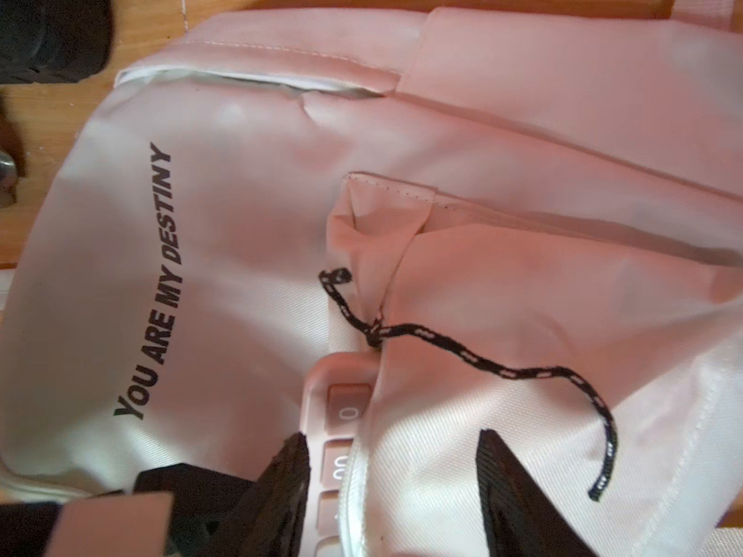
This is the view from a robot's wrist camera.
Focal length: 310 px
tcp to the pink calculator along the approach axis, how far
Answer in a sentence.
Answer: The forward distance from the fingertips along the tool axis to the pink calculator is 16mm.
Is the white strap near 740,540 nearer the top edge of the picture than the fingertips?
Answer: No.
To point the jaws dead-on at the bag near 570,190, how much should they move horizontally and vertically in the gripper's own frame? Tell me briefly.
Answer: The gripper should go 79mm right and 55mm up.
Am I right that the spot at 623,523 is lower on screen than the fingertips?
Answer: Yes.
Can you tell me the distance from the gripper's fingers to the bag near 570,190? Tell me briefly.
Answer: The distance from the fingertips to the bag is 121mm.
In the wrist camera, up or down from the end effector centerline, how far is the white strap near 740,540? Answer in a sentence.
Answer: Seen from the wrist camera, the white strap near 740,540 sits off the gripper axis vertically, at 93mm down.
